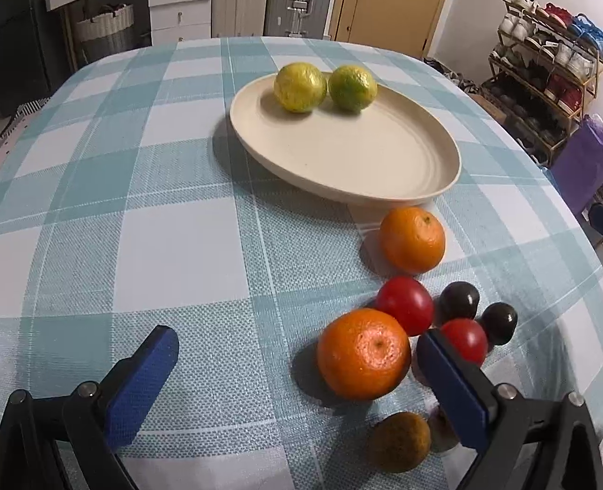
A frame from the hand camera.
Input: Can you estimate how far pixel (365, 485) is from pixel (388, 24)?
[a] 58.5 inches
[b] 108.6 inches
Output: b
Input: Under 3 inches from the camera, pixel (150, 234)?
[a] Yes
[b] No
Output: b
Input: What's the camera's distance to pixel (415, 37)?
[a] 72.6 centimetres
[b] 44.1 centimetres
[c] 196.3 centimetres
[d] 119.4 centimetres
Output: c
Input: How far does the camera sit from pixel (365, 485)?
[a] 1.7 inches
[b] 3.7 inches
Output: b
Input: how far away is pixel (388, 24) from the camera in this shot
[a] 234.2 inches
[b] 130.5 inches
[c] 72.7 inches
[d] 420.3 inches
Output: c
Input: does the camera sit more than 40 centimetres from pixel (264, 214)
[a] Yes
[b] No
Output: b
